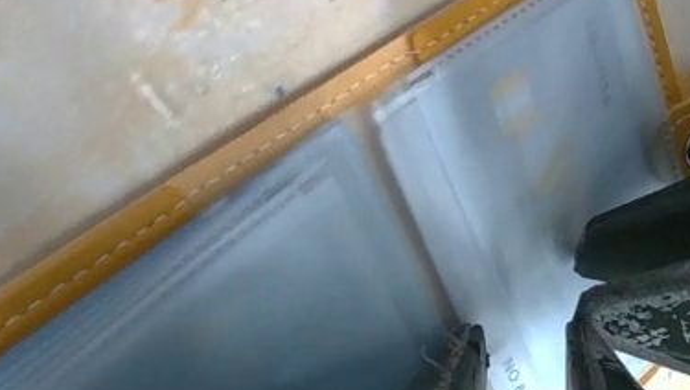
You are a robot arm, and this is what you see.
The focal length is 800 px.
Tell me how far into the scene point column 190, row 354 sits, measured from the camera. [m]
Roughly 0.121 m.
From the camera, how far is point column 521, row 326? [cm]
The depth is 15.7 cm.
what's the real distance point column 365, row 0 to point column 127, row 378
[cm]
6.6 cm or so.
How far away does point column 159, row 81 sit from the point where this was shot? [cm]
Roughly 11.6 cm.
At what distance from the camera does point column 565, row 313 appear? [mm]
I'd estimate 163 mm.
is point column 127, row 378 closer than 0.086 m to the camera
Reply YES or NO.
NO.
